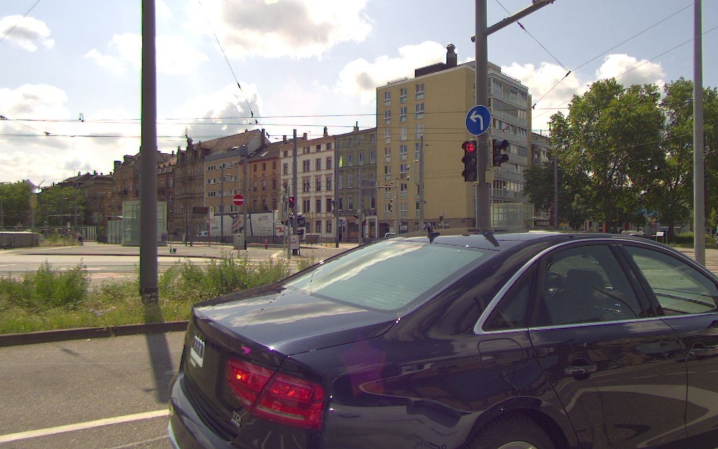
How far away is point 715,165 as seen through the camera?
59.7 m

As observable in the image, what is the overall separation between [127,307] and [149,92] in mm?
3551

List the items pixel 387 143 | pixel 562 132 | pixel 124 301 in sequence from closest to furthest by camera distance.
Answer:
pixel 124 301
pixel 562 132
pixel 387 143

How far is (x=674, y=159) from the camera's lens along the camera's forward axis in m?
64.6

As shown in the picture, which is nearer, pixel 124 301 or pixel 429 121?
pixel 124 301

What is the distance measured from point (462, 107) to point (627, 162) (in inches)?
2291

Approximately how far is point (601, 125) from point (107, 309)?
208ft

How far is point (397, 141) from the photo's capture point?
75235 mm

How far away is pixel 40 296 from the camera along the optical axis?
826cm

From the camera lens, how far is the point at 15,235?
42408 millimetres

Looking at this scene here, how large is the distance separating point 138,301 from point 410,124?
6888cm

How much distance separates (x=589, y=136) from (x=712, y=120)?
14.4 m

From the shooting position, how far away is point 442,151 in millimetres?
69969

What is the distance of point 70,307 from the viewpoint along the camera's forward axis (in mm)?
7787

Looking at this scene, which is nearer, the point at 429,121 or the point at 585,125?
the point at 585,125

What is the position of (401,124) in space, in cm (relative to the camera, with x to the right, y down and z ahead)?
(617, -1419, 7496)

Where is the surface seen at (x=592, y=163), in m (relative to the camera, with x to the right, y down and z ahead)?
(32.00, -8.07, 70.55)

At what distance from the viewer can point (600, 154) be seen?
62.1m

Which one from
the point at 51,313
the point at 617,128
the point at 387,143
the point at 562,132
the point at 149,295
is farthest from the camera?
the point at 387,143

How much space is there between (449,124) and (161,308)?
65.3 m

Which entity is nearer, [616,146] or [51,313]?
[51,313]

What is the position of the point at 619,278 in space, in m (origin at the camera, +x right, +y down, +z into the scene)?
(1.41, 0.28, 2.78)

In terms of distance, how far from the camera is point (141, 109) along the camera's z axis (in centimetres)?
851
